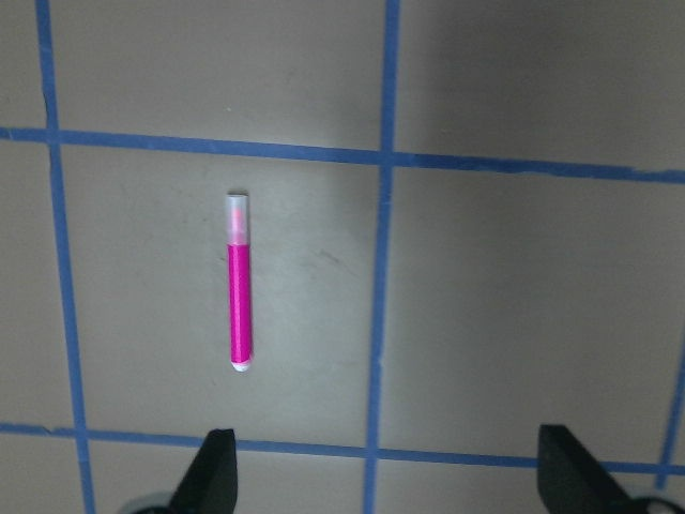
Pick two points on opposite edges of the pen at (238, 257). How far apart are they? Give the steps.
Real size: about 14.0 cm
Edge pixels: (236, 194), (242, 370)
Size in the image = sqrt((242 - 236)^2 + (370 - 194)^2) = 176 px
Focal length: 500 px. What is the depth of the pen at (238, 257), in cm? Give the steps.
Depth = focal length * real size / size in the image = 500 * 14.0 / 176 = 39.8 cm
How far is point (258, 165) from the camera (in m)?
0.361
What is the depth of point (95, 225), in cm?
37.7
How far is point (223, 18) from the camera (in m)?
0.340
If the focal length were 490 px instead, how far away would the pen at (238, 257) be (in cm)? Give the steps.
Depth = focal length * real size / size in the image = 490 * 14.0 / 176 = 39.0 cm
